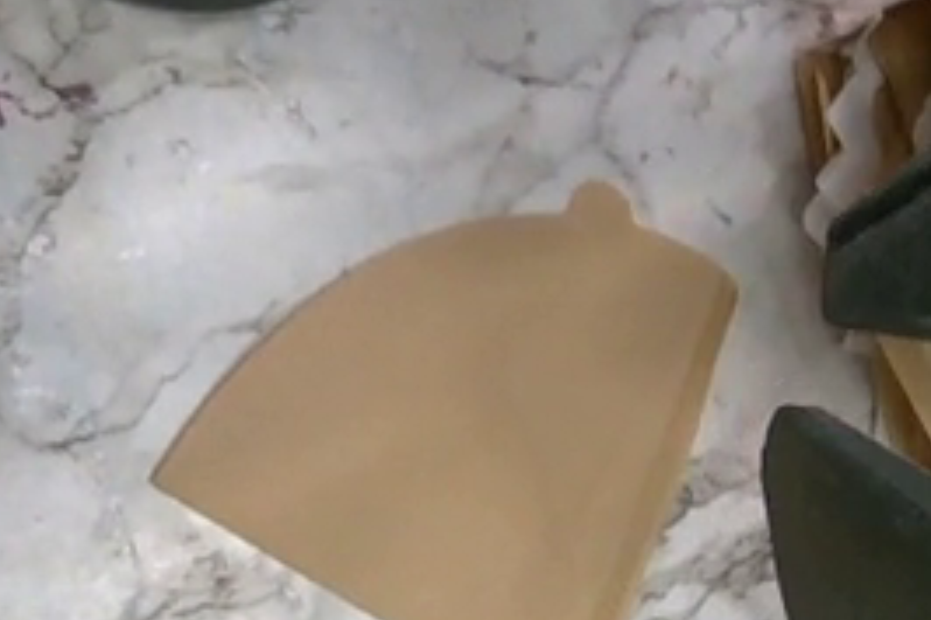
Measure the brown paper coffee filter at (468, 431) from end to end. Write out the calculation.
True size ≈ 11.1 cm
Opposite edges: (364, 607), (611, 191)
Apparent size = √((611 − 364)² + (607 − 191)²) = 484 px
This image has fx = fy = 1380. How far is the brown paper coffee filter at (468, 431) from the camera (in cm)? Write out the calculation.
Depth = focal length × true size ÷ apparent size = 1380 × 11.1 ÷ 484 = 31.6 cm
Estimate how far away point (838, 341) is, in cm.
36.6
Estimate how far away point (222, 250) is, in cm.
26.4
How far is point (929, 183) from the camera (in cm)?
23.4
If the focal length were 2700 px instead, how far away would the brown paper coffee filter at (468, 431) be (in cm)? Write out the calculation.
Depth = focal length × true size ÷ apparent size = 2700 × 11.1 ÷ 484 = 61.9 cm
